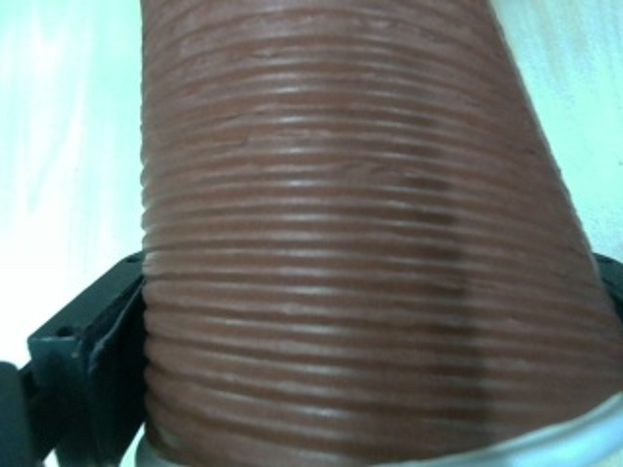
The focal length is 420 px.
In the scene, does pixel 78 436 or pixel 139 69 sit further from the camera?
pixel 139 69

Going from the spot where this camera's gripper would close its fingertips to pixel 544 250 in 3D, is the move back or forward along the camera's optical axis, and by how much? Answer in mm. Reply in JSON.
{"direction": "back", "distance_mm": 56}

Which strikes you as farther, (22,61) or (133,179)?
(22,61)

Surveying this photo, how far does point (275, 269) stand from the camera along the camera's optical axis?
2.04 inches

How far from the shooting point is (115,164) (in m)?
0.19

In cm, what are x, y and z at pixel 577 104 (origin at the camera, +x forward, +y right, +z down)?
(14.9, 9.6, -4.7)

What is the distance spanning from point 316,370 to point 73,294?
16.7 centimetres

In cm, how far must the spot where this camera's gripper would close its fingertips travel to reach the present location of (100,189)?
13.2

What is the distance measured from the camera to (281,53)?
0.185ft

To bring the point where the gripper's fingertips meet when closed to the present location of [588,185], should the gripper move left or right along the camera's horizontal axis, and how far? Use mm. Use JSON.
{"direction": "right", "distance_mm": 83}

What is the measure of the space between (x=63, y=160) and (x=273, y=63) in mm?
175

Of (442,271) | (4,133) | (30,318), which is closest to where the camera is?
(442,271)

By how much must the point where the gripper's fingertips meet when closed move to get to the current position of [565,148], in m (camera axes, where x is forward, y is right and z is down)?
(0.034, 0.077, -0.038)

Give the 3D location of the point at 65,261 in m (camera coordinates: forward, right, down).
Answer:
(0.185, -0.105, 0.012)

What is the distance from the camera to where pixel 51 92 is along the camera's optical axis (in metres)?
0.20

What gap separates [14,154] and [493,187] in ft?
0.72

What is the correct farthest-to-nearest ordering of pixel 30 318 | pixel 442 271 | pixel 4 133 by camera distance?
pixel 4 133, pixel 30 318, pixel 442 271

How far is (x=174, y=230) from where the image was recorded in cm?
6.3

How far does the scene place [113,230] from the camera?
0.18 meters

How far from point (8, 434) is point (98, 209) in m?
0.15

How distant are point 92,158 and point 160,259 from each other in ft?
0.49

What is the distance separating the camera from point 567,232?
6.1 cm

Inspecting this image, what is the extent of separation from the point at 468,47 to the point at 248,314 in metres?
0.05

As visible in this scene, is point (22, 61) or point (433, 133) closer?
point (433, 133)

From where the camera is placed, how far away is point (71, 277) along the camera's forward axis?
182 mm

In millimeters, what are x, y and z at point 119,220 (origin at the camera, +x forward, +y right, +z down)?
(182, -81, -5)

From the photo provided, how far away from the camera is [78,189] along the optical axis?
19.0 centimetres
